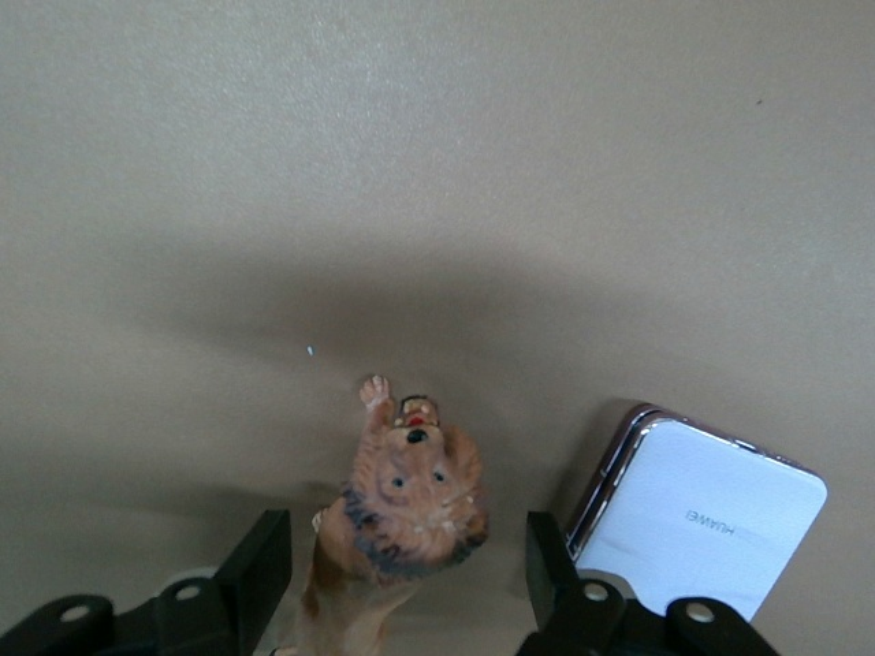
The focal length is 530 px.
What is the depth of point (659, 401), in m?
0.189
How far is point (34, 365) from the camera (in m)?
0.161
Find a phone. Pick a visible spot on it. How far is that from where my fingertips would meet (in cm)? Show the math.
Where the fingertips would meet: at (408, 534), depth: about 16.4 cm
Phone: at (691, 511), depth: about 18.3 cm
Ahead = object depth - fingertip depth = 18.3 - 16.4 = 1.9 cm
Right of the fingertips: about 9.7 cm
Down from the fingertips: about 0.0 cm
Distance = sqrt(ahead^2 + right^2 + down^2) = sqrt(1.9^2 + 9.7^2 + 0.0^2) = 9.9 cm
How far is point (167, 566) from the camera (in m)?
0.184
